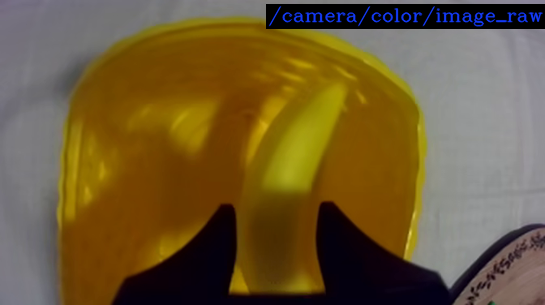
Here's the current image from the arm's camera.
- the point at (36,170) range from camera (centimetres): 24.1
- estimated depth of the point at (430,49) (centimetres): 27.8
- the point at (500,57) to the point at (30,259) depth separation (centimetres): 5.5
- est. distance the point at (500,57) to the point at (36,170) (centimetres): 51.8
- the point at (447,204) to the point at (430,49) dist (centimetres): 15.7
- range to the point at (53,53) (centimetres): 24.9
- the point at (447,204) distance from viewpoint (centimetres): 26.8
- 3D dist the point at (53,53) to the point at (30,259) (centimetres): 20.9
